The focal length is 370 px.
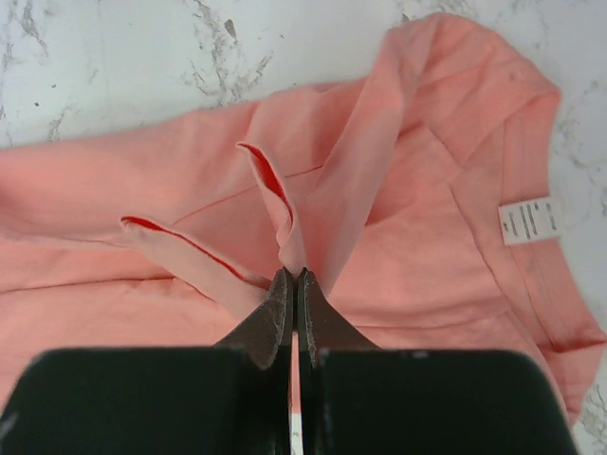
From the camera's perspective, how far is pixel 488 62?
0.232 metres

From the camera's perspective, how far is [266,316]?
0.097 m

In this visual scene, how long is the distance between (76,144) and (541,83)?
13.29 inches

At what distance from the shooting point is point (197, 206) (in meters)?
0.278

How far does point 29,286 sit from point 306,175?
0.262m

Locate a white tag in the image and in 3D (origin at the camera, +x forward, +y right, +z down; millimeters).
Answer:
(530, 221), at (236, 147, -5)

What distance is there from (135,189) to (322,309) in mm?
237

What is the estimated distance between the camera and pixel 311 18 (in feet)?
0.866

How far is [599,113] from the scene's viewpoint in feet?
0.742

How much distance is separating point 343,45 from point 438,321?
0.200 metres

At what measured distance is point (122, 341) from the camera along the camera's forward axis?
0.301 metres

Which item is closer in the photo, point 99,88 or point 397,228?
point 397,228

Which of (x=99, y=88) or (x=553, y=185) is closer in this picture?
(x=553, y=185)

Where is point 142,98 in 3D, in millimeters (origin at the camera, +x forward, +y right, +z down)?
(295, -128, -105)

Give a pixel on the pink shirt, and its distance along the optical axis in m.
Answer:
(409, 237), 0.250 m

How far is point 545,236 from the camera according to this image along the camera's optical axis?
23.4 cm

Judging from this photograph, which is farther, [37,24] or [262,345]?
[37,24]

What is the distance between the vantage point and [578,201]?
23.0 centimetres

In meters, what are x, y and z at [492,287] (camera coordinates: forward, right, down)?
(0.240, 0.124, 0.039)
